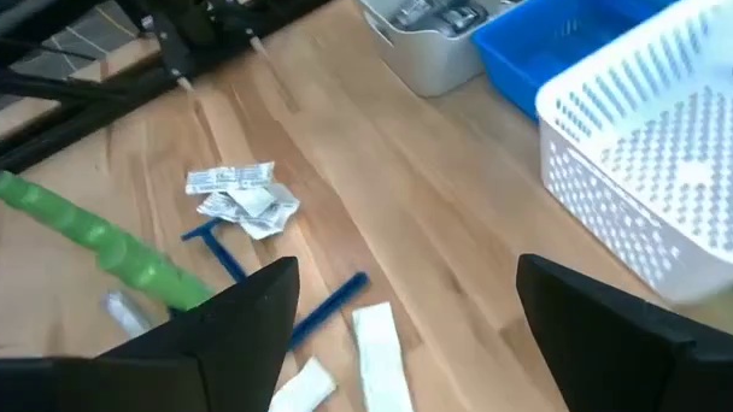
**Question:** Under 800 millimeters from the camera, pixel (304, 18)? Reply YES or NO.
**Answer:** YES

**Question:** If I'm looking through this camera, how far away is pixel (227, 149)?
**Answer:** around 429 millimeters

**Question:** From pixel (76, 234), how far is pixel (346, 145)?
**Answer:** around 230 millimeters

**Question:** What's the camera depth reading for pixel (76, 234)?
**Answer:** around 295 millimeters

